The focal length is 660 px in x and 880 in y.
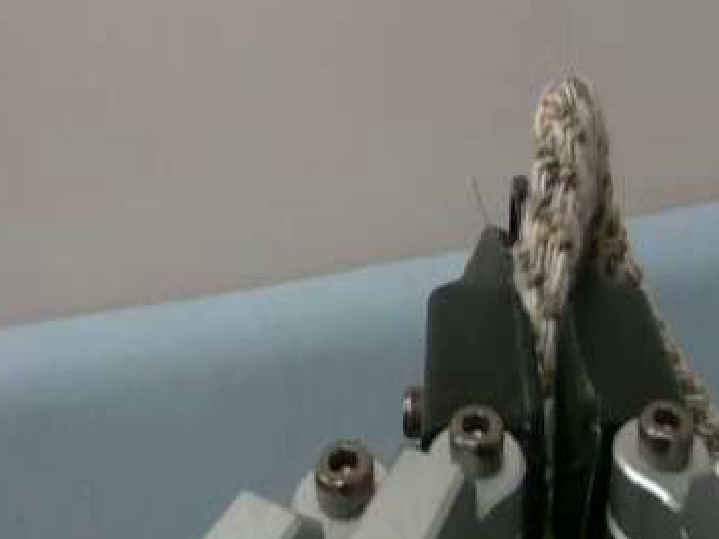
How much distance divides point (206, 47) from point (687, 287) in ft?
1.602

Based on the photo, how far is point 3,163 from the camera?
0.725 metres

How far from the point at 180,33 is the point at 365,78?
18.4 centimetres

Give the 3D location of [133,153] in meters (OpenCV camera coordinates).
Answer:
(-0.224, -0.088, 0.709)

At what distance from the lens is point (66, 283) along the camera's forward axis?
74.0cm

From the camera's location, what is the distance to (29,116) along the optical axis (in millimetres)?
715

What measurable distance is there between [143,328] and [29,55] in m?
0.245

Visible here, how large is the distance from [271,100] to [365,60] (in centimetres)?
9.9

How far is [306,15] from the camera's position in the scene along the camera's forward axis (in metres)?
0.668

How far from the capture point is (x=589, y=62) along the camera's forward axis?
64.0cm

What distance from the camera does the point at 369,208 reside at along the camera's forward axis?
27.22 inches

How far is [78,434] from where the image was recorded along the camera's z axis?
0.627m

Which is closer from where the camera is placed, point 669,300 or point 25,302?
point 669,300

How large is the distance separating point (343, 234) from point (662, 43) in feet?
1.171

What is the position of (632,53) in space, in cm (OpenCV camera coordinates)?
(27.4, -16.3, 63.3)

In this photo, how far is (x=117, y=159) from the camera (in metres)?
0.712

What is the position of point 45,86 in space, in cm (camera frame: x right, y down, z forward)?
(-30.7, -13.6, 70.8)

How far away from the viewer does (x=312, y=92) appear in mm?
679

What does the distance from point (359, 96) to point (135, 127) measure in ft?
0.743
